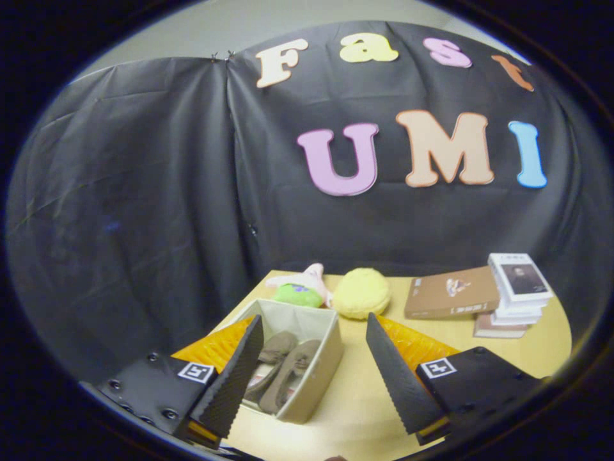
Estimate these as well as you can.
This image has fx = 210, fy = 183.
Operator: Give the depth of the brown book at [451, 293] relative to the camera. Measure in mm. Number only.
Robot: 446
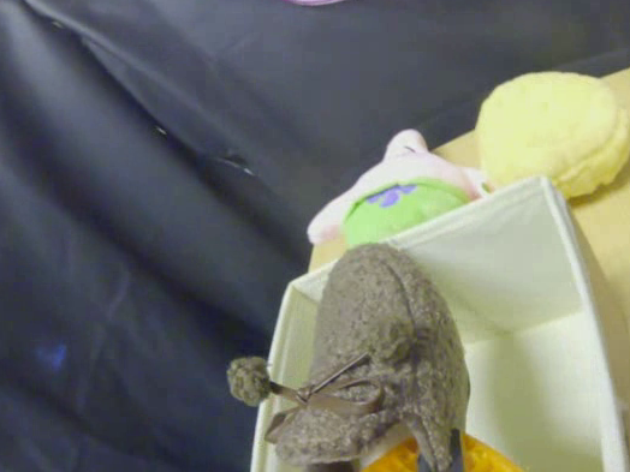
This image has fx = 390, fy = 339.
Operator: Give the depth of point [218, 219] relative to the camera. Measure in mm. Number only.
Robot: 764
